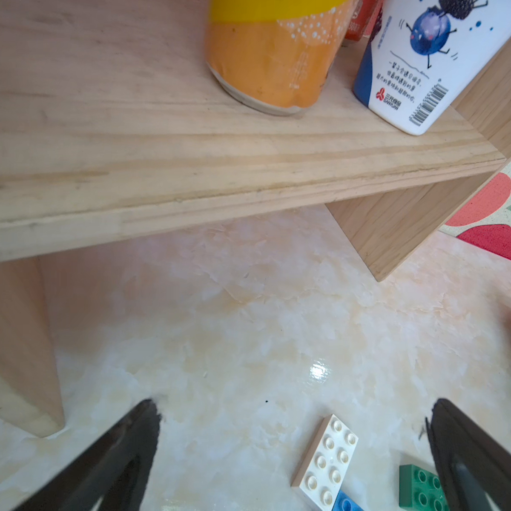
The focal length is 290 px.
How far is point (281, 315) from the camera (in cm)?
33.6
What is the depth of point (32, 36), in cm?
11.8
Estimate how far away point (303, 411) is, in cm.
28.4
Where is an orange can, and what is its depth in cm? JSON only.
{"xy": [272, 41], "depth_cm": 12.0}
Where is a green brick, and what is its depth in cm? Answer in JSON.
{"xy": [419, 490], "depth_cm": 26.3}
